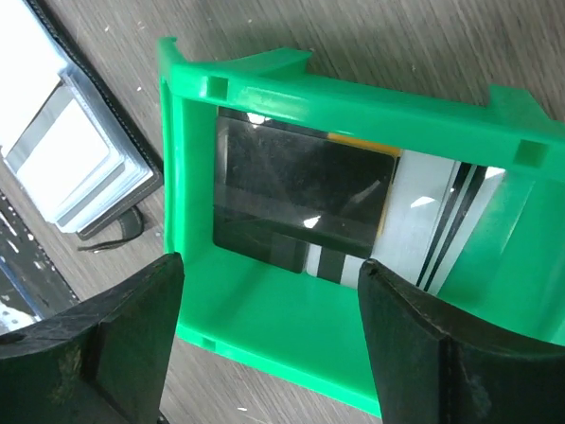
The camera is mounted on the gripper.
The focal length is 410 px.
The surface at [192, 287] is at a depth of 207 mm.
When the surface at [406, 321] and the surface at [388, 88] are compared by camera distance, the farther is the surface at [388, 88].
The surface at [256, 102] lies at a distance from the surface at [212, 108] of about 72 mm.
